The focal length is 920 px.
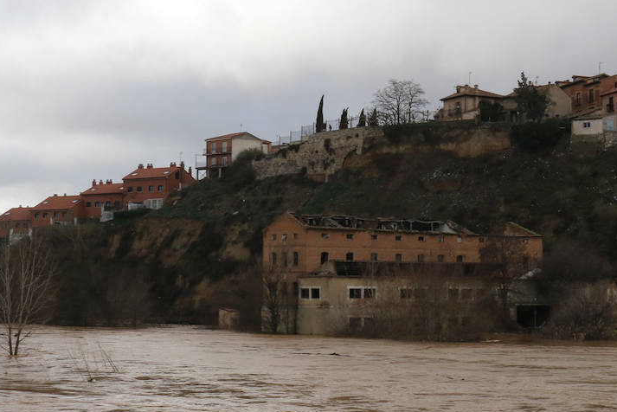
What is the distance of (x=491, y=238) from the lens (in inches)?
3162

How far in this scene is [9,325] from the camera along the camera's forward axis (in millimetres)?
41601

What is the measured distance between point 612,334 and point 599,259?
44.5 ft

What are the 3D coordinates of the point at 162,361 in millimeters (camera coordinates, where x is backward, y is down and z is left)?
(-45035, 7683, 7232)

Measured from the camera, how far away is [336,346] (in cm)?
5988

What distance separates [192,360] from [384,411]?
22.2 meters

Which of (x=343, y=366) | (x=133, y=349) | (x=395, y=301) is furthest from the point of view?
(x=395, y=301)

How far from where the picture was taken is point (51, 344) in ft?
186

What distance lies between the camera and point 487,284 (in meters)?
75.4

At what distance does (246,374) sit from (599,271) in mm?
46126

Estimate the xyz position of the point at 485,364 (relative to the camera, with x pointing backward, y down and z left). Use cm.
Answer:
(-4579, 787, -875)

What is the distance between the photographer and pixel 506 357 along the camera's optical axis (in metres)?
50.9

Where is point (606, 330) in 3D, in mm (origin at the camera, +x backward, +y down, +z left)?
(-67305, 9000, -21441)

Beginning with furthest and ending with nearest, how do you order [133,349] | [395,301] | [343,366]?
[395,301] > [133,349] > [343,366]

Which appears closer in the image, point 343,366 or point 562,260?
point 343,366

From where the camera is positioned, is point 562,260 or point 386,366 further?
point 562,260

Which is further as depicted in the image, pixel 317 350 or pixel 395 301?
pixel 395 301

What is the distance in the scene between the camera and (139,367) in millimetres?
40872

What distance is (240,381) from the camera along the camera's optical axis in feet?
114

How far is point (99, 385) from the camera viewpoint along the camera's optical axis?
32.2m

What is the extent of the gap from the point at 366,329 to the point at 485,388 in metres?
38.8

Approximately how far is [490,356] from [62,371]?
999 inches

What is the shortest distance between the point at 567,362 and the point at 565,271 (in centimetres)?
3047
